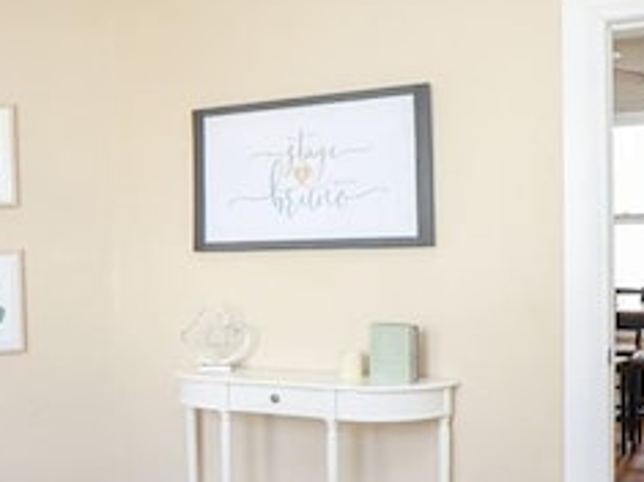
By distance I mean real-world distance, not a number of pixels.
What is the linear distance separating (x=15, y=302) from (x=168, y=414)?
0.79 meters

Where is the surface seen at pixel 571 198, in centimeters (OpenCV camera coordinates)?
(83, -14, 263)

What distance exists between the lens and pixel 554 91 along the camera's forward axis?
2.68 metres

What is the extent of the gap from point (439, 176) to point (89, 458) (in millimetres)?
1969

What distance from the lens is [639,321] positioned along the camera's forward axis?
459 cm

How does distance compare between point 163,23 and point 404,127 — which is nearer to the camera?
point 404,127

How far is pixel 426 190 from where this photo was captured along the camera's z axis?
2890mm

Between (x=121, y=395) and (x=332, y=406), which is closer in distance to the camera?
(x=332, y=406)

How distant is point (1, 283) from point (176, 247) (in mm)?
721

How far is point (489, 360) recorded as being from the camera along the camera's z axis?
281 centimetres

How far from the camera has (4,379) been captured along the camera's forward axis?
3.44 meters

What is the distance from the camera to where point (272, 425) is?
3.26 meters

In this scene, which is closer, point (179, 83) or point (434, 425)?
point (434, 425)

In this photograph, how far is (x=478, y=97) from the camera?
2822 mm

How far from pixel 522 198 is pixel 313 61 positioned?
0.98 metres

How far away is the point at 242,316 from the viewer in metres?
3.30

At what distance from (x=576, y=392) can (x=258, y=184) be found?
4.77 ft

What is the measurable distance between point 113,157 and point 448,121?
4.99 feet

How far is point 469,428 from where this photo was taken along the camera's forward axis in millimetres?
2842

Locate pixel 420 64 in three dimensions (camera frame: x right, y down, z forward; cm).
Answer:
(36, -64, 292)

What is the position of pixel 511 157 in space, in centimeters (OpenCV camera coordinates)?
(66, -29, 276)
